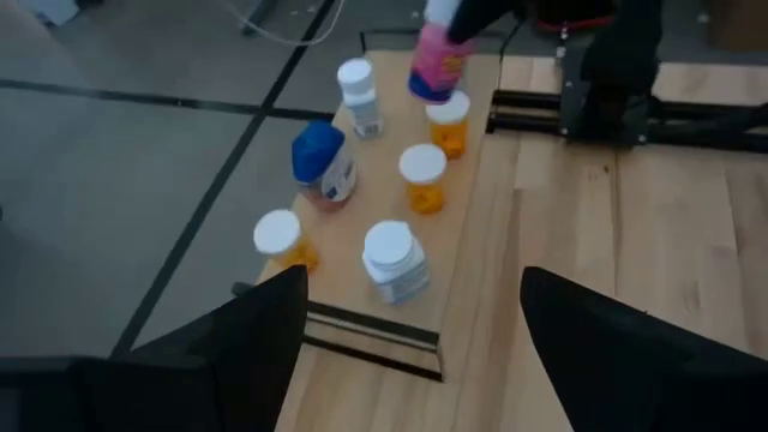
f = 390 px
[INFO] lateral correction for the white bottle at (393, 253): left: 0.2 inches
[INFO] remaining gripper advance to the white bottle at (393, 253): 7.1 inches
